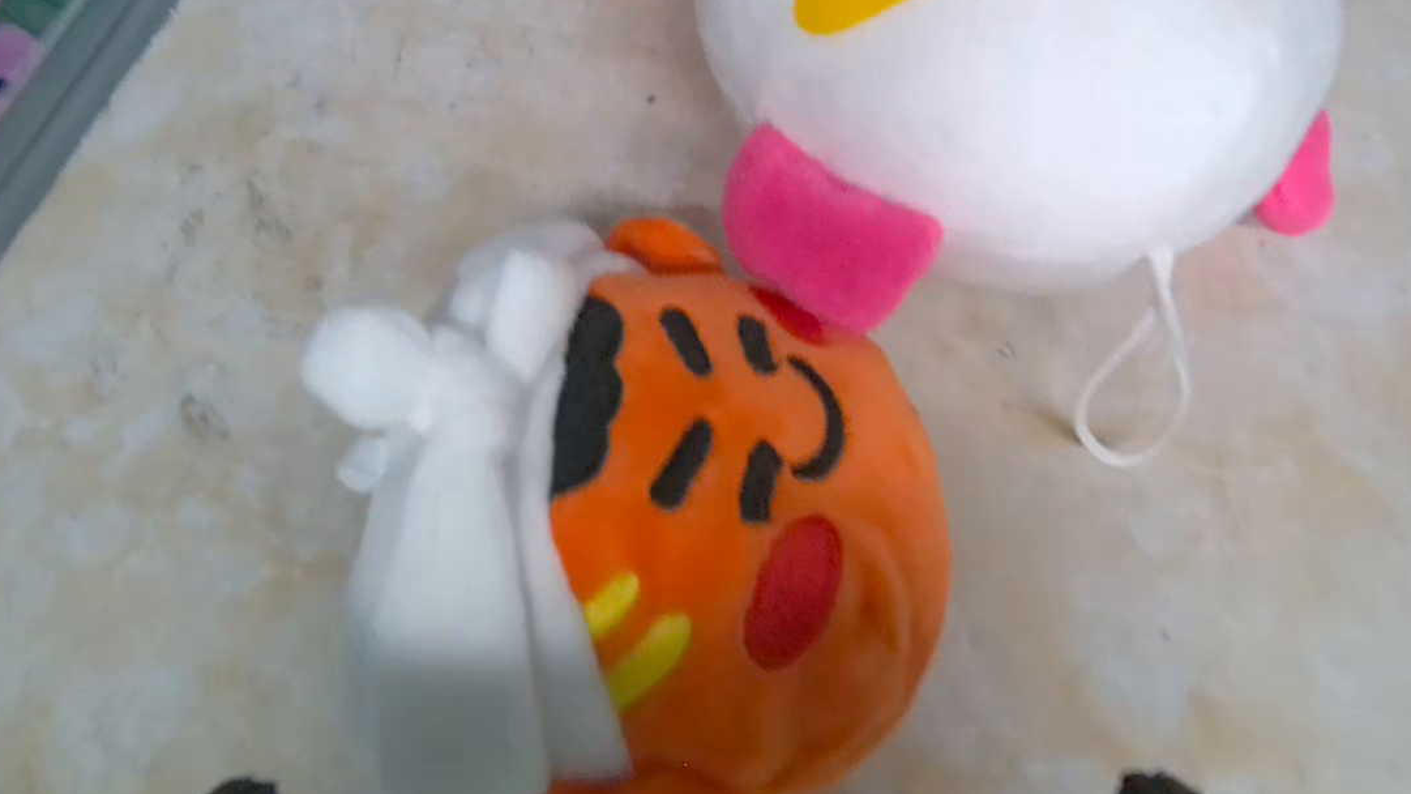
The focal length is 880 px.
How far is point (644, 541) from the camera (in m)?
0.12
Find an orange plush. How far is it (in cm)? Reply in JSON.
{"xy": [646, 594], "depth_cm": 11.6}
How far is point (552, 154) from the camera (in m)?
0.22
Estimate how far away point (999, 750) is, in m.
0.16
